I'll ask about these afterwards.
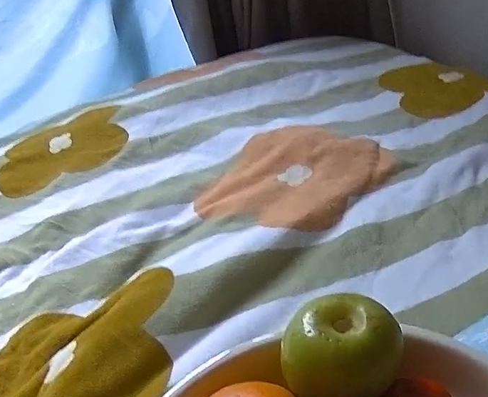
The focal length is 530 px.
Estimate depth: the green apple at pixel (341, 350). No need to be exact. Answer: 8 in
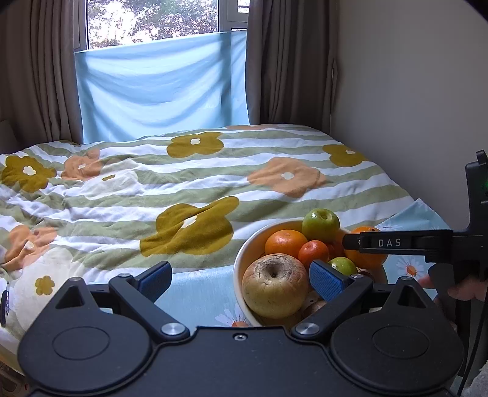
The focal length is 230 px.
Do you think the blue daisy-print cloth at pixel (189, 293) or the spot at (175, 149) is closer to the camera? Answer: The blue daisy-print cloth at pixel (189, 293)
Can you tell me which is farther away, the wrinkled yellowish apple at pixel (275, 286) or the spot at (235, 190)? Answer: The spot at (235, 190)
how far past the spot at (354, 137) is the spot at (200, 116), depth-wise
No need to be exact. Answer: 8 in
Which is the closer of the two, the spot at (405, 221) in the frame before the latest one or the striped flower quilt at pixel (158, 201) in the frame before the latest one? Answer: The spot at (405, 221) in the frame before the latest one
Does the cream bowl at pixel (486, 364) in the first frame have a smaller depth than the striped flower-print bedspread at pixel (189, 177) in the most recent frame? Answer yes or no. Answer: Yes
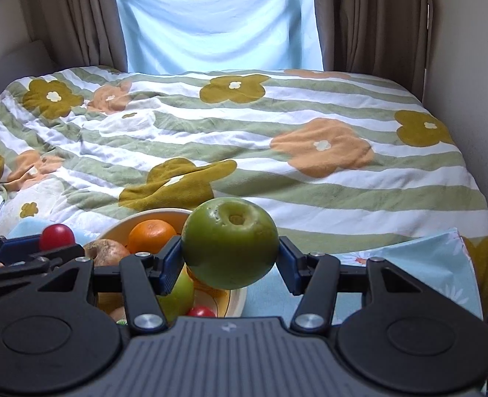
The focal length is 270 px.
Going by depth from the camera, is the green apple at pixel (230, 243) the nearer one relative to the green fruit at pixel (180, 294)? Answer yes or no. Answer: Yes
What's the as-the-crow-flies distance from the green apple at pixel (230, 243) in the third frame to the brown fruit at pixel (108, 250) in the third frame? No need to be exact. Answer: 8 in
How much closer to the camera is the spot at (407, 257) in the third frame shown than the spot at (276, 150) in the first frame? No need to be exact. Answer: 21 in
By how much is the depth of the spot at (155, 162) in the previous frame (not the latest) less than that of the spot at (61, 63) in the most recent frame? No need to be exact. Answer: 14 in
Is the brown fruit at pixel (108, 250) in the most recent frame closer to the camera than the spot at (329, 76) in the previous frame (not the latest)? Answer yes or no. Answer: Yes
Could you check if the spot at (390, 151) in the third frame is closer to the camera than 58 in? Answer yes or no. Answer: Yes
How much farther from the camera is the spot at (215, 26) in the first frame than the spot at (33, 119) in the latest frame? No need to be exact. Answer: 19 in
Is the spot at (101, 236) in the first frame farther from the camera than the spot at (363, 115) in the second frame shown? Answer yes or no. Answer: No
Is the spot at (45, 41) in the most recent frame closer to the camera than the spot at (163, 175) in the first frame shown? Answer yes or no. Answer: No
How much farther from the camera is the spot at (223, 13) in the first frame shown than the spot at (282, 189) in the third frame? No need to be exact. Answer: 29 in
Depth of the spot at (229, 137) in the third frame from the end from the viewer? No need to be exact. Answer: 35 in
